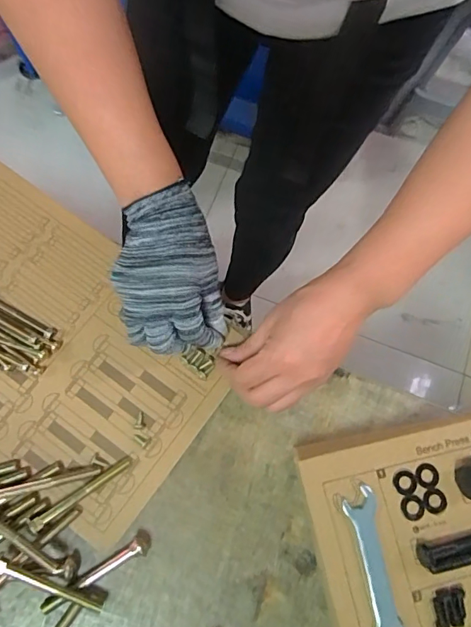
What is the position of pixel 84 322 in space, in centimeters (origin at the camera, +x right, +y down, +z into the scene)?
(-14.6, 0.9, 43.5)

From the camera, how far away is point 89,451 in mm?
399

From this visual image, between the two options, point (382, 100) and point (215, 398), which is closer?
point (215, 398)

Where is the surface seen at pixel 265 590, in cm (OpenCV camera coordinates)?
(2.6, 24.6, 38.8)

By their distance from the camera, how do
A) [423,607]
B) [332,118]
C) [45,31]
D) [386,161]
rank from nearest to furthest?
[45,31] → [423,607] → [332,118] → [386,161]

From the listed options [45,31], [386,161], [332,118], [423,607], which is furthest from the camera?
[386,161]

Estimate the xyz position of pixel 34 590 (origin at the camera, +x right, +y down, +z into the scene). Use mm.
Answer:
(-169, 234, 363)

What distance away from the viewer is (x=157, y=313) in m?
0.374

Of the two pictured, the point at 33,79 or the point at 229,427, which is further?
the point at 33,79

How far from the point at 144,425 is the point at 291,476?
0.145 m

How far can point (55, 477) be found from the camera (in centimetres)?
38.2

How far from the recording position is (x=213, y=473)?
410mm

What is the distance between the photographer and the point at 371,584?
349 mm

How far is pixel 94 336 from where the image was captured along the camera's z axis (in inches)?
16.95

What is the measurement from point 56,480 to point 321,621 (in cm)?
26.3

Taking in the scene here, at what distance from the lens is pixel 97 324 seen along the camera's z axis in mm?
435

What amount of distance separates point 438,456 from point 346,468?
8.3cm

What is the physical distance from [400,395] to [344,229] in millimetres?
979

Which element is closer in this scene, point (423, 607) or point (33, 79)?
point (423, 607)

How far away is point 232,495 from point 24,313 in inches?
10.23

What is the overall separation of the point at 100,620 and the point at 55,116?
4.735 feet

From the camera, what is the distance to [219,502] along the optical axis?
1.324 ft

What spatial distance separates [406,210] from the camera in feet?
1.195
